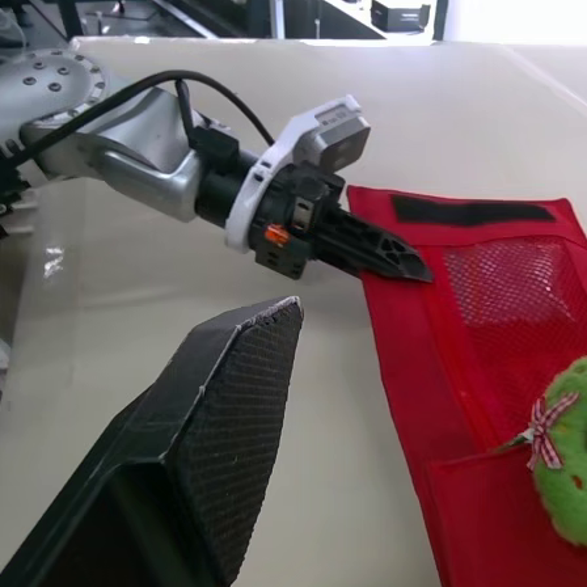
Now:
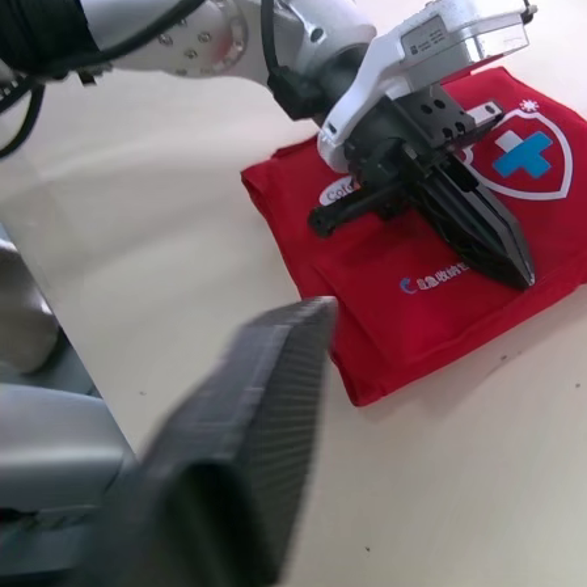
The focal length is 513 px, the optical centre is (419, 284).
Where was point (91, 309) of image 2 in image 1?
[36, 446]
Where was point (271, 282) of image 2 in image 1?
hidden
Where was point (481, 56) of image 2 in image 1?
moved
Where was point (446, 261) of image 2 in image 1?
moved
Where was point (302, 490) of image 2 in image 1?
on the gripper
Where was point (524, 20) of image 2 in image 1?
moved
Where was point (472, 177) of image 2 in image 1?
moved
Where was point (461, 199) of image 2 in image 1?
moved
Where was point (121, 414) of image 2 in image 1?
out of view
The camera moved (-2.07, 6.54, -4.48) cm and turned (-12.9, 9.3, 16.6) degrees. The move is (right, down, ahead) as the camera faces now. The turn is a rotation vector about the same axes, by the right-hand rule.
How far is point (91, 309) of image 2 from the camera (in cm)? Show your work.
Match in image 1: (36, 446)
Lens distortion: small
Without the rotation = (36, 446) rotated by (12.9, -9.3, -16.6) degrees = (-22, 459)
Parallax in y = 459 - 309 = 150 px
Pixels from centre = 459 - 284 = 175 px
Depth = (focal length * move down - pixels from centre * move ahead) / parallax = (513 * 6.54 - 175 * (-4.48)) / 150 = (3355.02 - (-784)) / 150 = 4139.02 / 150 = 27.6 cm
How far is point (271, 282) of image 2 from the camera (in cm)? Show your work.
Match in image 1: hidden, so can't triangulate
Depth by eye: about 28.7 cm
